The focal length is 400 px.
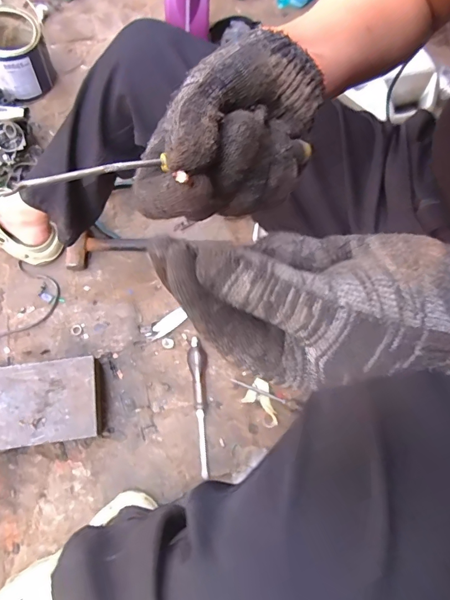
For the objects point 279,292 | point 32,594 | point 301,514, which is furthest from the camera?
point 32,594

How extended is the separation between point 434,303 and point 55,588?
0.530 meters

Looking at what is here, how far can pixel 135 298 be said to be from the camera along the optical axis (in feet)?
2.451

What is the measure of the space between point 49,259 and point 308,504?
613mm

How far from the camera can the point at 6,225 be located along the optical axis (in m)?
0.651

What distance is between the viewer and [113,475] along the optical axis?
2.205 ft

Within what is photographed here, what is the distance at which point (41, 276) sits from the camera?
2.395ft

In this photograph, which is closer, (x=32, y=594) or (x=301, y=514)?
(x=301, y=514)

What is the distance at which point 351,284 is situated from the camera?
17.7cm

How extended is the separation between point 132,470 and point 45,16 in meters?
1.065

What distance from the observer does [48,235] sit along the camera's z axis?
692 millimetres

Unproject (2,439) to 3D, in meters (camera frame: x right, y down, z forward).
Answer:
(-0.335, 0.202, 0.603)

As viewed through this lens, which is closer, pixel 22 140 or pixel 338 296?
pixel 338 296

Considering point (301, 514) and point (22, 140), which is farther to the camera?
point (22, 140)

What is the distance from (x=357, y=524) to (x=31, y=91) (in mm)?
931

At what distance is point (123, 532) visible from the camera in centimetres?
51.4

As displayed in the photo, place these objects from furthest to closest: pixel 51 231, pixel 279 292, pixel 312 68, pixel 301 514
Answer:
pixel 51 231 → pixel 301 514 → pixel 312 68 → pixel 279 292

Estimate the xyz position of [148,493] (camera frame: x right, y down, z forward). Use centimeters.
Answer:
(-12.4, 28.7, 67.0)

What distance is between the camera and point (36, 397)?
0.626 meters

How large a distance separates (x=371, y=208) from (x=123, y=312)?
45.8 cm

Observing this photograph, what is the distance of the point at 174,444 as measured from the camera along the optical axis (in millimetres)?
697

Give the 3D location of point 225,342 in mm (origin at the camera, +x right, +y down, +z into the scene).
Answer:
(-1, 17, 193)

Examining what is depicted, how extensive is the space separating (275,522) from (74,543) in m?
0.358
